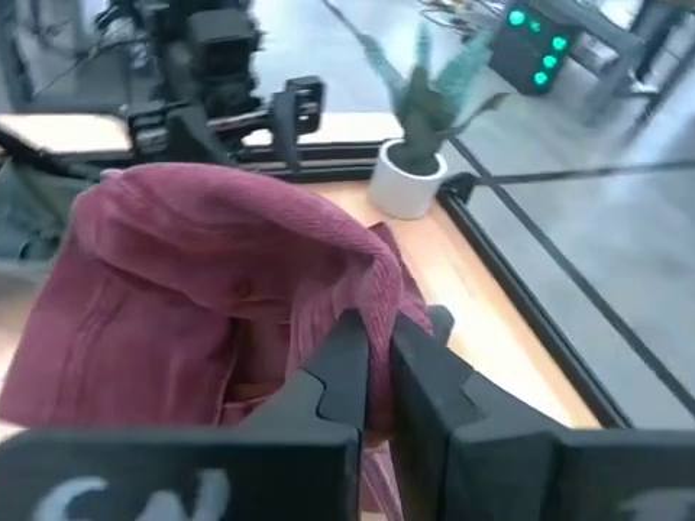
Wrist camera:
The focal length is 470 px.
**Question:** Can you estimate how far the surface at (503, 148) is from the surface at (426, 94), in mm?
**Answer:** 2372 millimetres

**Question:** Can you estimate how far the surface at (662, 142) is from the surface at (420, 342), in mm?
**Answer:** 3823 millimetres

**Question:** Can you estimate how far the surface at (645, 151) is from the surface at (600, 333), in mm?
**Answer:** 1801 millimetres

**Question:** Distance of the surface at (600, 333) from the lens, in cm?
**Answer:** 185.3 centimetres

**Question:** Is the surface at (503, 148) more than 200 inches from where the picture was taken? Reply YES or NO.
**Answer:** NO

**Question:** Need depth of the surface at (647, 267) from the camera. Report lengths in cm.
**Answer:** 220.3 centimetres

